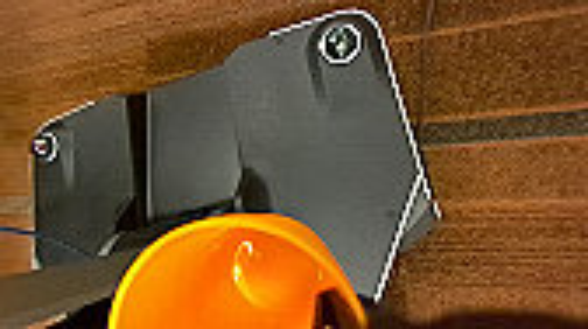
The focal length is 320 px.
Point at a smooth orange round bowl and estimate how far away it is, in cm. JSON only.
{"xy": [236, 271], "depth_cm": 15.5}
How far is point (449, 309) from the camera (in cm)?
62.2
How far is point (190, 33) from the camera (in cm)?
71.1
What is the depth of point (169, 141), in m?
0.542
